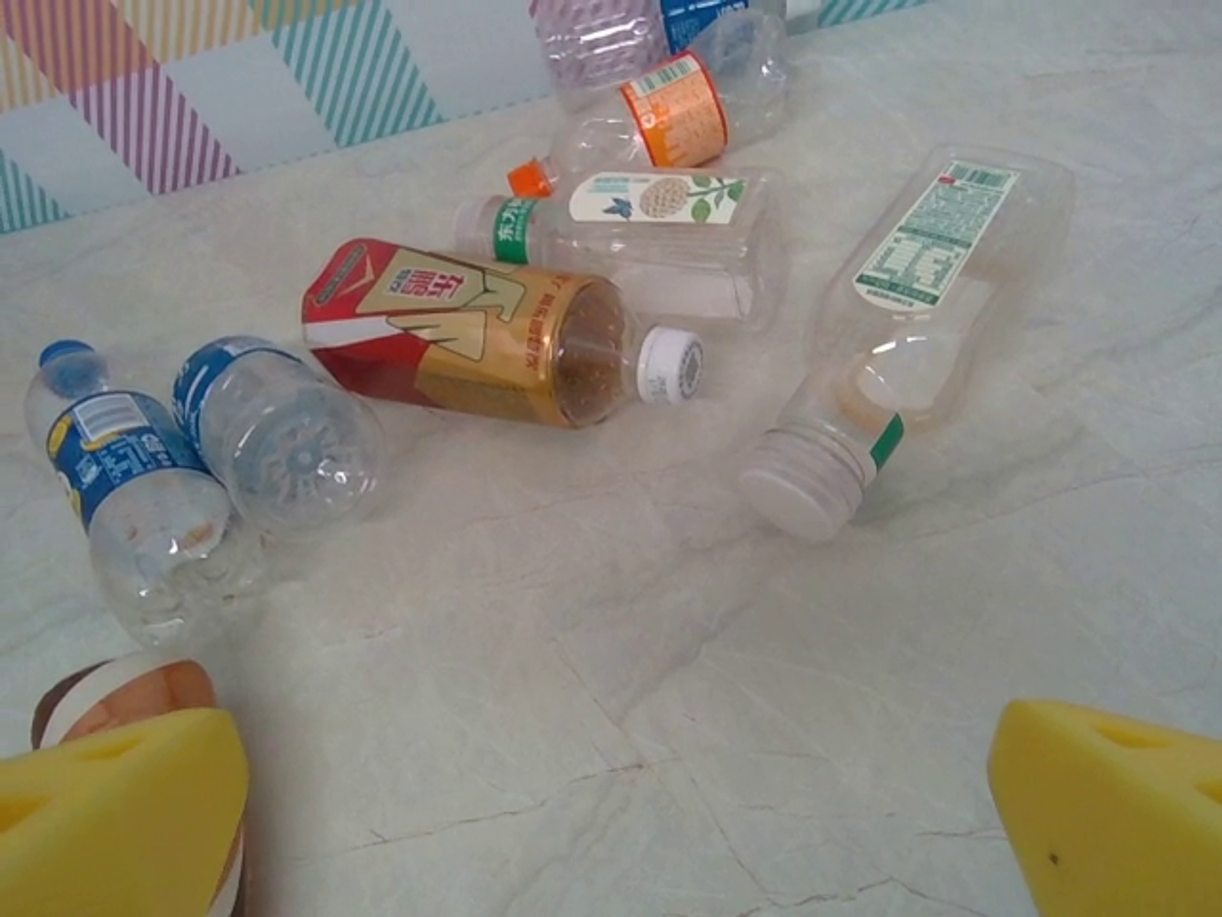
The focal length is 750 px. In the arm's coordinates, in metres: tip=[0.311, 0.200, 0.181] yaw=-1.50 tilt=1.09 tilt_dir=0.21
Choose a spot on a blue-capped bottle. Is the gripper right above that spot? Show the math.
Blue-capped bottle: at (176, 558)
Where the gripper would land: (763, 886)
Error right in the picture ≈ -0.206 m
Error up in the picture ≈ 0.112 m
Picture right, in the arm's axes = (cos(yaw), sin(yaw)) = (cos(-1.50), sin(-1.50)) = (0.071, -0.997)
Picture up, in the arm's axes = (-sin(yaw), cos(yaw)) = (0.997, 0.071)
Move = error right * picture right + error up * picture up = -0.206 * (0.071, -0.997) + 0.112 * (0.997, 0.071) = (0.097, 0.213) m
Goal = tip + move = (0.311, 0.200) + (0.097, 0.213) = (0.408, 0.413) m
Distance to move = sqrt(0.097^2 + 0.213^2) = 0.234 m
Lined up (within 0.02 m)? 0.234 >= 0.02, so no
